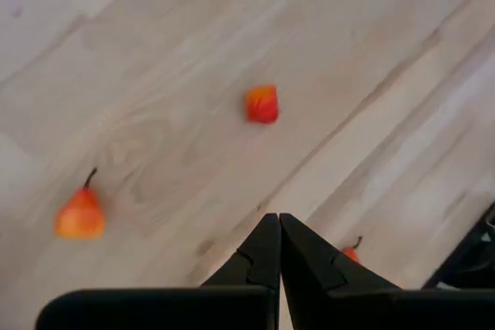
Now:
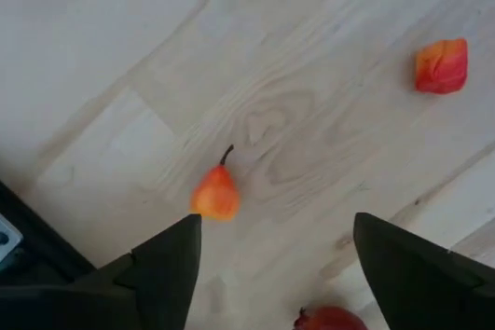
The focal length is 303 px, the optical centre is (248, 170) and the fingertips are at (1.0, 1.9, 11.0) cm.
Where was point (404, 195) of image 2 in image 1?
[248, 203]
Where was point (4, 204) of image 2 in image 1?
out of view
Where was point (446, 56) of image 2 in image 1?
[263, 98]
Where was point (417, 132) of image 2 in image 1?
[253, 152]
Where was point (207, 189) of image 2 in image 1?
[72, 210]
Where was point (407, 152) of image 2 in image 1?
[247, 168]
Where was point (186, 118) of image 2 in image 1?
[46, 144]
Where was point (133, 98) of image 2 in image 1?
out of view
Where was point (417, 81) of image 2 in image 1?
[249, 114]
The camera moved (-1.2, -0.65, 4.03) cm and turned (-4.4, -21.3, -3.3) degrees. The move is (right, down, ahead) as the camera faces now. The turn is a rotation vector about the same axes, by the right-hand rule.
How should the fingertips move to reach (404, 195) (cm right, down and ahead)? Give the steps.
In image 1: (248, 203)
Lens distortion: small
Without the rotation = (248, 203) rotated by (4.4, 21.3, 3.3) degrees = (364, 184)
Disparity in x = 364 - 404 = -40 px
Pixels from centre = 364 - 248 = 116 px
Depth = (focal length × move right - pixels from centre × move ahead) / disparity = (303 × (-1.2) - 116 × 4.03) / (-40) = (-363.6 - 467.48) / (-40) = -831.08 / (-40) = 20.8 cm
Right of the camera = (x - centre x) × depth / focal length = (404 - 248) × 20.8 / 303 = 10.7 cm
Down from the camera = (y - centre y) × depth / focal length = (195 - 170) × 20.8 / 303 = 1.7 cm
Offset = (right, down, depth) - fingertips = (10.7, 1.7, 20.8) - (1.0, 1.9, 11.0) = (9.7, -0.2, 9.8) cm
Between the fingers? no
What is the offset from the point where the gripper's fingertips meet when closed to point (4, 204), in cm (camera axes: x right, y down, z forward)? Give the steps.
In image 1: out of view, so can't triangulate
Depth ≈ 20.5 cm
Right of the camera ≈ -16.8 cm
Down from the camera ≈ 2.3 cm
Offset = (right, down, depth) - fingertips = (-16.8, 2.3, 20.5) - (1.0, 1.9, 11.0) = (-17.8, 0.4, 9.5) cm
Between the fingers? no
